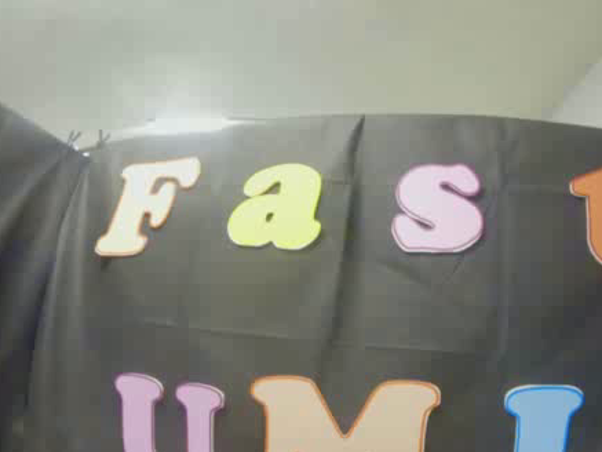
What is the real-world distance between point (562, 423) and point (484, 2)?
4.236 ft

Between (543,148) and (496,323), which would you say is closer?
(496,323)

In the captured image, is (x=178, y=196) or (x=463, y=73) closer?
(x=178, y=196)

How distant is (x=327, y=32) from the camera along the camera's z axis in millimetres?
1411

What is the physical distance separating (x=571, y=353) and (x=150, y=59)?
184.8cm

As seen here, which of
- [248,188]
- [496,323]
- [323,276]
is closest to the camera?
[496,323]

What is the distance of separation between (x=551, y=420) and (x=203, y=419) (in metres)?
0.49

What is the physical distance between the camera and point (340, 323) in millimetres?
587

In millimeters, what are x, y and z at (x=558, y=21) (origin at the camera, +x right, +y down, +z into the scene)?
(727, -784, 1074)

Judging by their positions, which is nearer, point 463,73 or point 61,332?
point 61,332

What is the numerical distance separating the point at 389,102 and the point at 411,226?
3.785 feet

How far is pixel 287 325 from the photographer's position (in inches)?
23.77

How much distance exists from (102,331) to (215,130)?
453 mm

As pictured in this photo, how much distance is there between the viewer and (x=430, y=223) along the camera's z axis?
628 mm

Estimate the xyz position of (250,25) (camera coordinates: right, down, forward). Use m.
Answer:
(-0.205, -0.830, 1.444)

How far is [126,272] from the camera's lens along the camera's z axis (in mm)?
719

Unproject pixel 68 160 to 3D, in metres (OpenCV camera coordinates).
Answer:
(-0.527, -0.197, 0.906)

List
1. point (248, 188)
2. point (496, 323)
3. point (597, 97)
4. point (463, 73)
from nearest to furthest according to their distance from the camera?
point (496, 323) < point (248, 188) < point (597, 97) < point (463, 73)

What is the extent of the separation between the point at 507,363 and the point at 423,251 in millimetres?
213

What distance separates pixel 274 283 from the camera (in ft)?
2.10

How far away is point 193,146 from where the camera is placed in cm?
81.2

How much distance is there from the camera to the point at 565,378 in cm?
47.7

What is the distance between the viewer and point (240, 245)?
2.234 ft
